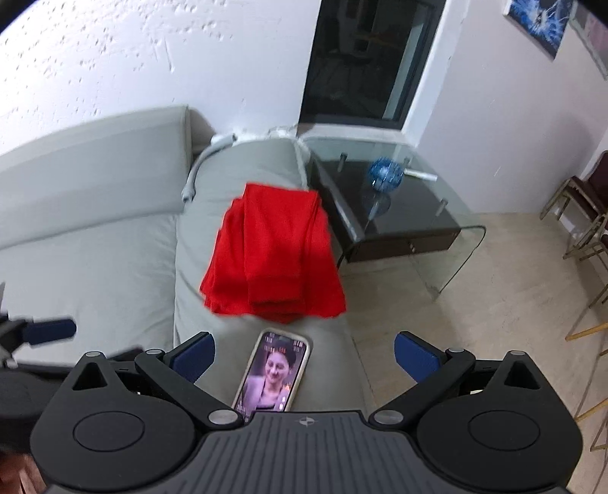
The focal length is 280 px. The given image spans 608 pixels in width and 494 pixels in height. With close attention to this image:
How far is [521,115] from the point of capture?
3.196 ft

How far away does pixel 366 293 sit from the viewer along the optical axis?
107.1 centimetres

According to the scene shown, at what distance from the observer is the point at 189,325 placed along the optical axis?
47.9 centimetres

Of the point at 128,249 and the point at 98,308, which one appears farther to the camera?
the point at 128,249

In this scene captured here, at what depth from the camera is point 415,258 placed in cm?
119.7

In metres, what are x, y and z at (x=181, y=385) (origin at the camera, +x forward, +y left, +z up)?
(0.067, 0.035, -0.032)

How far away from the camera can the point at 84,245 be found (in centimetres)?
57.7

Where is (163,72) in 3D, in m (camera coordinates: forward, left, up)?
(0.557, 0.391, 0.528)

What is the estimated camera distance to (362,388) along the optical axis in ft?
1.408

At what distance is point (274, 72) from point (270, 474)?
87.5 cm

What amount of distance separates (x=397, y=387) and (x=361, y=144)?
2.856 ft

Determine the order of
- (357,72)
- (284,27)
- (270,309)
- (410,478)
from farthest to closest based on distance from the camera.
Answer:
(357,72), (284,27), (270,309), (410,478)

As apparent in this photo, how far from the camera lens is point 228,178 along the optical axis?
0.643m

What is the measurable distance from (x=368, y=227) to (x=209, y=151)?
19.39 inches

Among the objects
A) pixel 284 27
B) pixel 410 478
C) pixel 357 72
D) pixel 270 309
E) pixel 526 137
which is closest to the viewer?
pixel 410 478

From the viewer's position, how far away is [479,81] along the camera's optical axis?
2.652 ft

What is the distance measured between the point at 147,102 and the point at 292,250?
2.059 feet

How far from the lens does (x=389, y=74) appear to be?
89.0cm

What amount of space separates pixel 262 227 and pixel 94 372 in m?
0.444

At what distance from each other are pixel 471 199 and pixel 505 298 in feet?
2.011

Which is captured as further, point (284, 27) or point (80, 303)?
point (284, 27)

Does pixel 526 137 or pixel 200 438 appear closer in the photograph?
pixel 200 438

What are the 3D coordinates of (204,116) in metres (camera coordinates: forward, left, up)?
(0.714, 0.308, 0.446)
